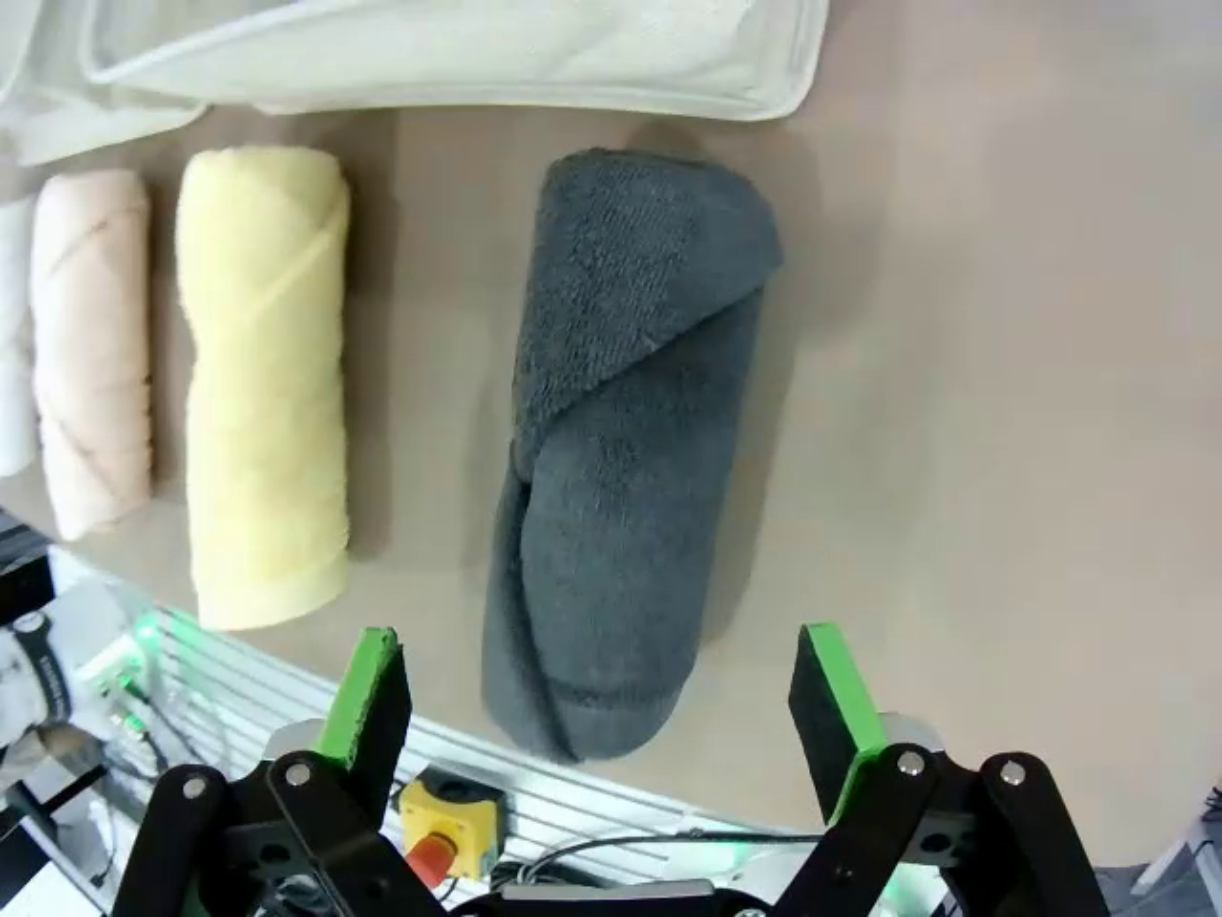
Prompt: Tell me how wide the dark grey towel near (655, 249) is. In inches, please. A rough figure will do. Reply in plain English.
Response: The real-world width of the dark grey towel near (655, 249) is close to 3 in.

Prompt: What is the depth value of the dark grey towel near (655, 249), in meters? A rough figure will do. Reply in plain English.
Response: The dark grey towel near (655, 249) lies at roughly 0.19 m from the camera.

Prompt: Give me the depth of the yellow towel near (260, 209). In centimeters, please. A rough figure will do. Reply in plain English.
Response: The depth of the yellow towel near (260, 209) is 24 cm.

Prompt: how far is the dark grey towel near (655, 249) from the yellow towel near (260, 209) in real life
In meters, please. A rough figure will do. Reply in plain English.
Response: From the yellow towel near (260, 209) to the dark grey towel near (655, 249) it is 0.17 m.

